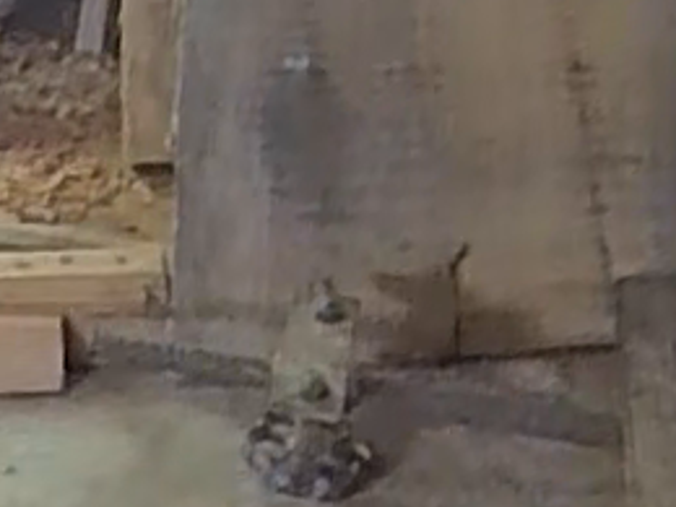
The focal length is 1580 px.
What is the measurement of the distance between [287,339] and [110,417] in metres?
0.135

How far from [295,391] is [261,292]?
5.42 inches

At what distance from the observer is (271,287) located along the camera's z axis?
0.955m

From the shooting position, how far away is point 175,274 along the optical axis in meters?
0.976

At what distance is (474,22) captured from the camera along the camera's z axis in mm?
974

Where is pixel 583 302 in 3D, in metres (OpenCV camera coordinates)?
(0.151, 0.031, 0.991)

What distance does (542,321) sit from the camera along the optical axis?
3.248 ft

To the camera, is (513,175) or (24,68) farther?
(24,68)

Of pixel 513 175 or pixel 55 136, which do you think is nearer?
pixel 513 175

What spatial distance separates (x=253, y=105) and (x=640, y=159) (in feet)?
0.795

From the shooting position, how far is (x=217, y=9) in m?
0.938

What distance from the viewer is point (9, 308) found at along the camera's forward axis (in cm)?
98.8

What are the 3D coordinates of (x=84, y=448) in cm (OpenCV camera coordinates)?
(-15.1, 11.6, 93.2)

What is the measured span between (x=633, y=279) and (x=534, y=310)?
0.064 m

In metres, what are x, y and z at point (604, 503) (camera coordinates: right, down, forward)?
(0.147, 0.138, 0.884)

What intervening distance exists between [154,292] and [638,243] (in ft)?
0.991

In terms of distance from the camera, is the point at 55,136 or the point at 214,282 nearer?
the point at 214,282

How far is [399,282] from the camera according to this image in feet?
3.239

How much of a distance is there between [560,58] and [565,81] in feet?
0.048

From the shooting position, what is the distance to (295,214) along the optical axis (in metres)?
0.977

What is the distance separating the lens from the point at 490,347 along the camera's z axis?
993 millimetres
